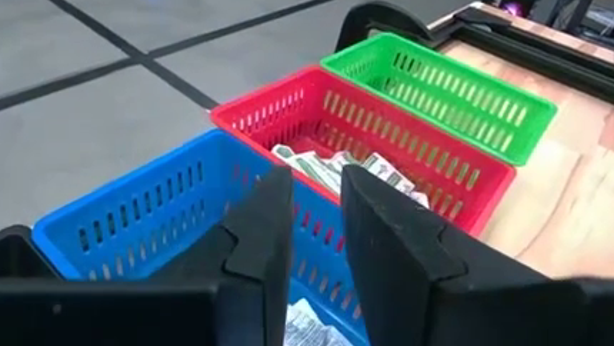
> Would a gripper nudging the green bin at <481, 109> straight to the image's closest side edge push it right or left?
right
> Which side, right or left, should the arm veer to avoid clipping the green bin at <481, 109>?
left
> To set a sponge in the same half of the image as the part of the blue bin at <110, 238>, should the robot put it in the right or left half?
left
